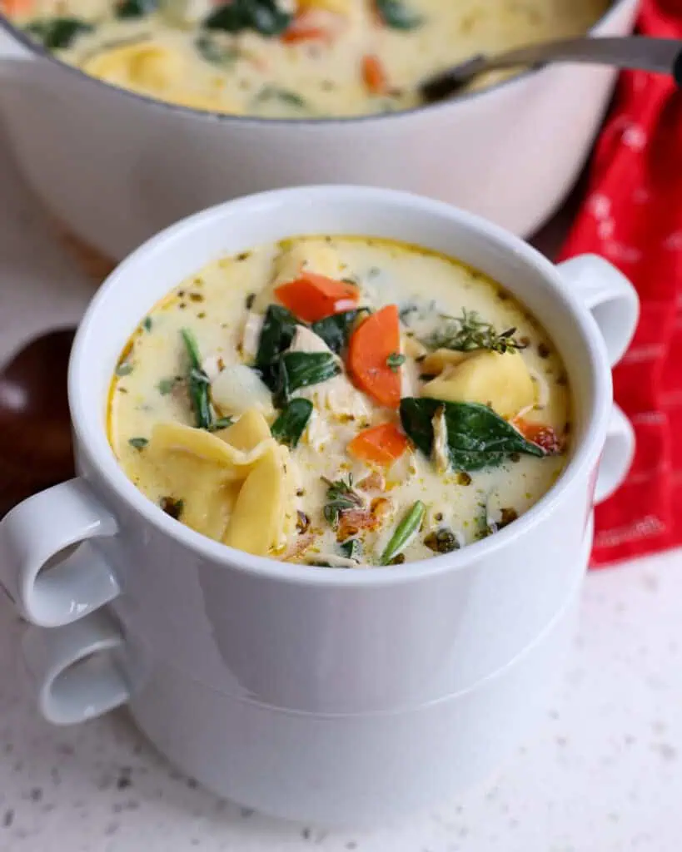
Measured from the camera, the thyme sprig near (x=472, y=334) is 40.5 centimetres away.
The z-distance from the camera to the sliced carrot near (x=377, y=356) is 40.4 centimetres.
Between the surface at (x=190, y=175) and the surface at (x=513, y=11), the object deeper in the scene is the surface at (x=513, y=11).
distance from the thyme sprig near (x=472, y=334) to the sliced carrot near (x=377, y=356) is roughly 2.1 centimetres
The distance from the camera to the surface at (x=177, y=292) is 42.0 centimetres.
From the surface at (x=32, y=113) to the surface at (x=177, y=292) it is 9.7 centimetres.
